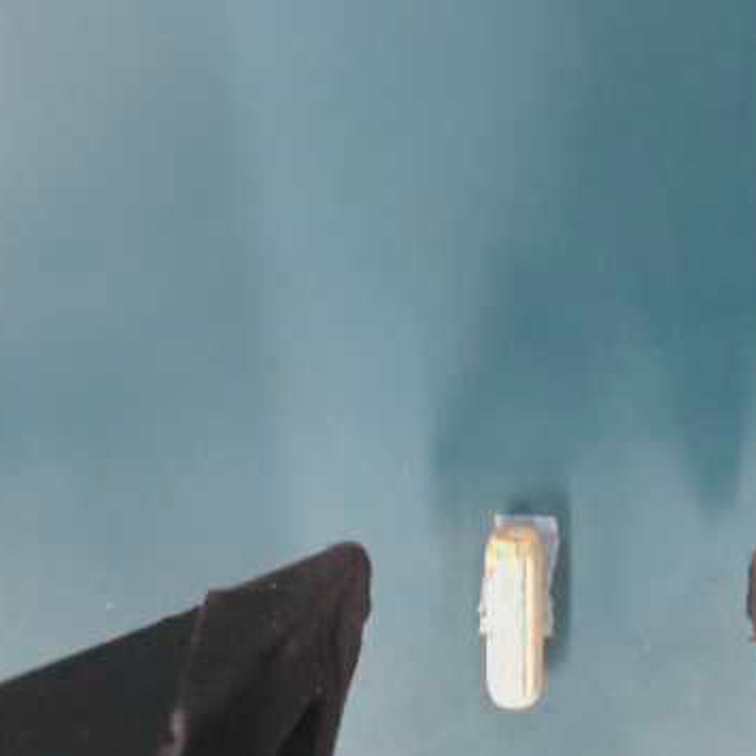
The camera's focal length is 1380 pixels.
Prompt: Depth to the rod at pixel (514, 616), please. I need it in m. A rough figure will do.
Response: Roughly 0.16 m.

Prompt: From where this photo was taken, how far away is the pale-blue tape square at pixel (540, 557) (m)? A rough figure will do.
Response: Roughly 0.16 m.

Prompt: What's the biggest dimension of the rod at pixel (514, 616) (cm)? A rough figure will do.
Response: Roughly 2 cm.

